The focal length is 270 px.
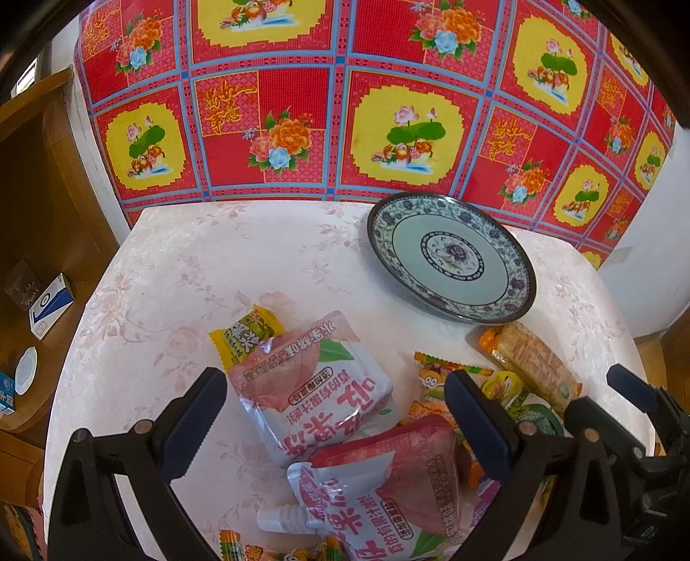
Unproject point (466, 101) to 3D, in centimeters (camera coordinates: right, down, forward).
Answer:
(13.0, -18.9, 18.3)

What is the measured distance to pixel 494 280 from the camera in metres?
0.21

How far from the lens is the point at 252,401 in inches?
4.60

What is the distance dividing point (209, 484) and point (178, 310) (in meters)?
0.13

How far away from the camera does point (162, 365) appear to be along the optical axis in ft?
0.49

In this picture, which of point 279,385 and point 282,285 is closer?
point 279,385

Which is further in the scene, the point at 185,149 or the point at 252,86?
the point at 185,149

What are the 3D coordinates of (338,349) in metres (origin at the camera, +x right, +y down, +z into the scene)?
(0.002, 0.028, 0.130)

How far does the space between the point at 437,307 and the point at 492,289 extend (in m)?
0.08

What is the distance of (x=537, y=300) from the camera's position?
0.686 ft

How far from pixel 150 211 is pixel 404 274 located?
0.980ft

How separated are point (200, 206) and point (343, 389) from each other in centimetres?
25.0

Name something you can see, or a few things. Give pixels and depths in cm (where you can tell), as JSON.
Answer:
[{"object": "blue-patterned plate", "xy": [453, 255], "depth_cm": 23.2}, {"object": "wooden cabinet", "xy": [42, 216]}, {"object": "small yellow pack", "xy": [245, 337], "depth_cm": 15.3}]

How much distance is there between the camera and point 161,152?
0.22 meters

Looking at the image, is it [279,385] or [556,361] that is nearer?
[279,385]

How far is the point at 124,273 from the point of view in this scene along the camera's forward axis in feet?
0.64

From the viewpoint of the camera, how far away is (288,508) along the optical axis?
0.342ft

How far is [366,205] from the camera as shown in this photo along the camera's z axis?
27.6cm
